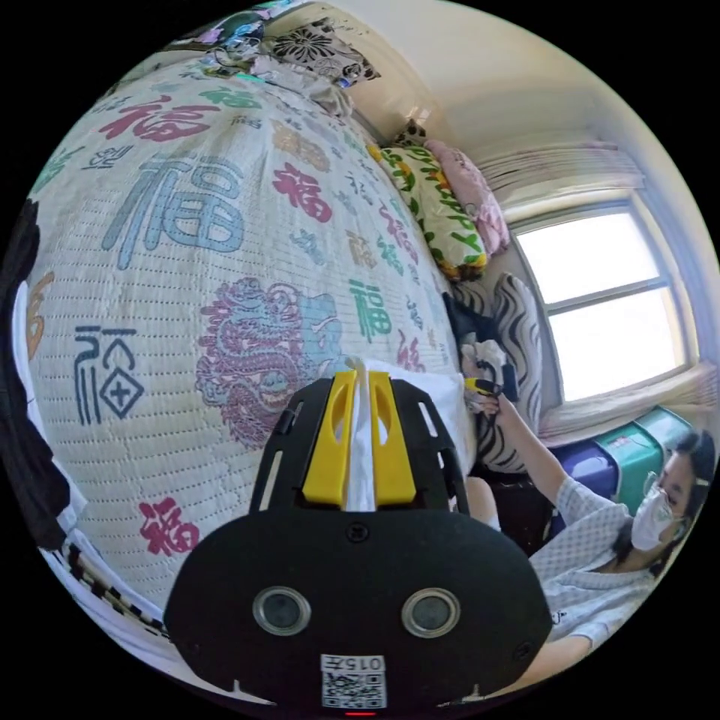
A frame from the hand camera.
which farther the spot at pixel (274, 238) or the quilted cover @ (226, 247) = The spot at pixel (274, 238).
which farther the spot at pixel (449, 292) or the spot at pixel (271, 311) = The spot at pixel (449, 292).
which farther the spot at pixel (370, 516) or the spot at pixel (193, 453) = The spot at pixel (193, 453).
